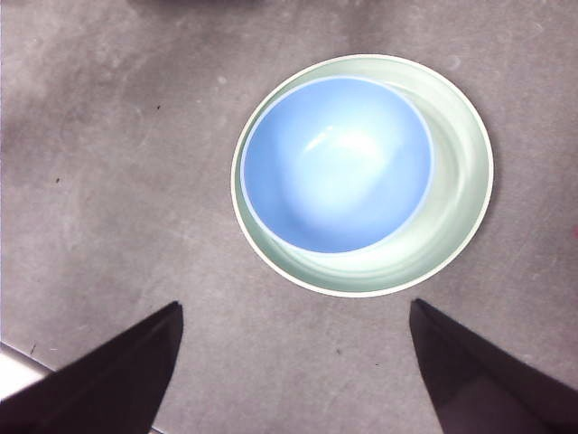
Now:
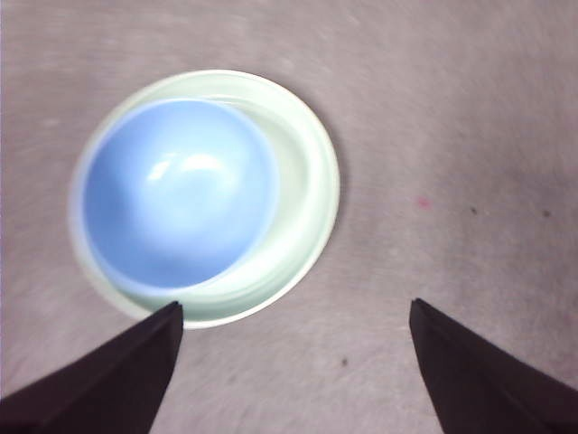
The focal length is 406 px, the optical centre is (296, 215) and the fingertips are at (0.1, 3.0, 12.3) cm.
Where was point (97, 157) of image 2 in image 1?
[264, 119]
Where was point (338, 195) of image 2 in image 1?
[487, 204]
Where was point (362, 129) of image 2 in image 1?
[525, 141]
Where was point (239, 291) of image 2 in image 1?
[363, 272]
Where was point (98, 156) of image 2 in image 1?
[265, 119]
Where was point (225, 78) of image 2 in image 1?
[392, 64]
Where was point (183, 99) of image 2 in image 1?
[355, 77]
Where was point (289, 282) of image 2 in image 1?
[415, 278]
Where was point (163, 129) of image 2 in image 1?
[327, 104]
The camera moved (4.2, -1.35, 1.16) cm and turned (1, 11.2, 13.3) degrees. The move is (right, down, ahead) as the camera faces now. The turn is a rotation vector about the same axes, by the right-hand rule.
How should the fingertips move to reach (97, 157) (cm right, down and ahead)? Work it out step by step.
In image 1: (264, 119)
Lens distortion: small
Without the rotation = (264, 119) rotated by (-1, -11.2, -13.3) degrees = (161, 142)
Shift in x = 161 - 97 = 64 px
Pixels from centre = 161 - 296 = -135 px
Depth = (focal length × move right - pixels from centre × move ahead) / shift = (406 × 4.2 - (-135) × 1.16) / 64 = (1705.2 - (-156.6)) / 64 = 1861.8 / 64 = 29.1 cm
Right of the camera = (x - centre x) × depth / focal length = (97 - 296) × 29.1 / 406 = -14.3 cm
Down from the camera = (y - centre y) × depth / focal length = (157 - 215) × 29.1 / 406 = -4.2 cm
From the fingertips = (right, down, depth) - fingertips = (-14.3, -4.2, 29.1) - (0.1, 3.0, 12.3) = (-14.4, -7.2, 16.8) cm
Between the fingers? no
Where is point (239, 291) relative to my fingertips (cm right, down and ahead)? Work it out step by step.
In image 1: (363, 272)
Lens distortion: small
Without the rotation = (363, 272) rotated by (-1, -11.2, -13.3) degrees = (296, 271)
Shift in x = 296 - 239 = 57 px
Pixels from centre = 296 - 296 = 0 px
Depth = (focal length × move right - pixels from centre × move ahead) / shift = (406 × 4.2 - 0 × 1.16) / 57 = (1705.2 - 0) / 57 = 1705.2 / 57 = 29.9 cm
Right of the camera = (x - centre x) × depth / focal length = (239 - 296) × 29.9 / 406 = -4.2 cm
Down from the camera = (y - centre y) × depth / focal length = (291 - 215) × 29.9 / 406 = 5.6 cm
From the fingertips = (right, down, depth) - fingertips = (-4.2, 5.6, 29.9) - (0.1, 3.0, 12.3) = (-4.3, 2.6, 17.6) cm
Between the fingers? no
